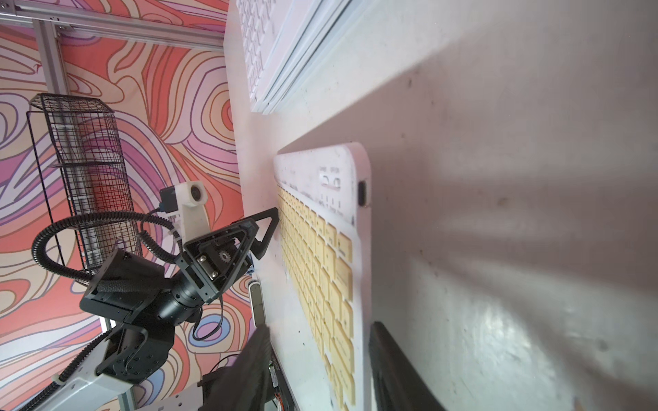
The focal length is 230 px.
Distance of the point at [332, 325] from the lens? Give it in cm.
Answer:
Maybe 12.4 cm.
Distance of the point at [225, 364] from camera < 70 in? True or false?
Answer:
true
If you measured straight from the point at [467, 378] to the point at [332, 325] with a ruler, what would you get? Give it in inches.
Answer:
Estimated: 2.5 in.
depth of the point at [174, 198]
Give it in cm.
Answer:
The point at [174, 198] sits about 30.1 cm away.
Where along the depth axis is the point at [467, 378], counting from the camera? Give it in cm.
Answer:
Depth: 10.2 cm.
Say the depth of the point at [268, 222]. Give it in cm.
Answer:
Estimated at 37.7 cm.
